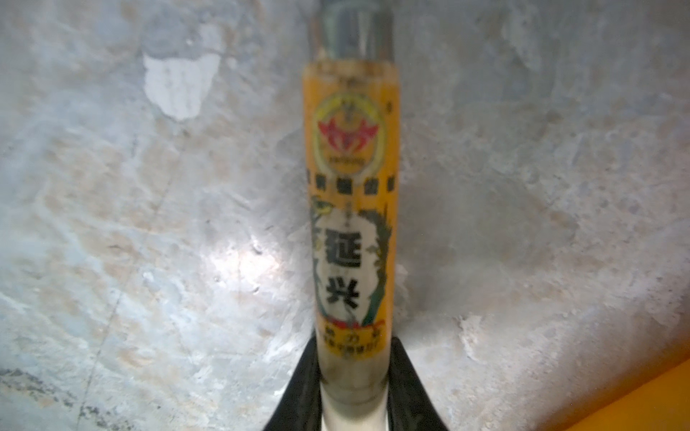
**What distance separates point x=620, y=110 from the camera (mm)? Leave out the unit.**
66

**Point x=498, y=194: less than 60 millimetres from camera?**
no

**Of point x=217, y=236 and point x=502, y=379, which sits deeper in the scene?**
point x=502, y=379

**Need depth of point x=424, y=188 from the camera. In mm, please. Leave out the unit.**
73

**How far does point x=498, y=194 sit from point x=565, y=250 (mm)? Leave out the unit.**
34

